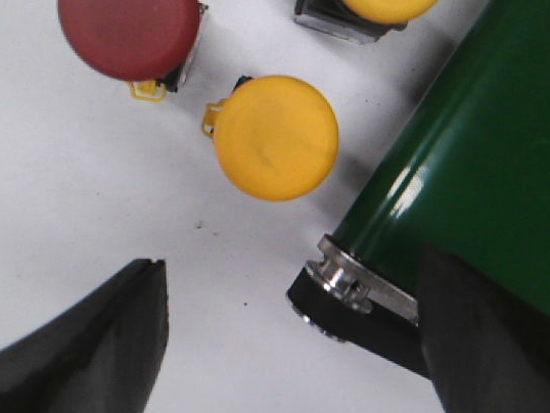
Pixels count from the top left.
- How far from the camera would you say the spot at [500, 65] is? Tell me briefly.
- About 0.155 m from the camera.
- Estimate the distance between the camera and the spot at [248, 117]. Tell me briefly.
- Approximately 0.147 m.
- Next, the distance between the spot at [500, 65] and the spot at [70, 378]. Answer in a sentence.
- It's about 0.146 m.
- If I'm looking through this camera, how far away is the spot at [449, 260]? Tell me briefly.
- Approximately 0.113 m.
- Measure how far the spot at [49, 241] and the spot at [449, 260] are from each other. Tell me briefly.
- Around 0.177 m, point to point.
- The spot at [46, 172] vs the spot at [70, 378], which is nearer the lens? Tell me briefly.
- The spot at [70, 378], I think.
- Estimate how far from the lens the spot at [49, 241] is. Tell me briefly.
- Maybe 0.225 m.
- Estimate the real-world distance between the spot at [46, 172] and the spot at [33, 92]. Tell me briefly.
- Close to 0.034 m.
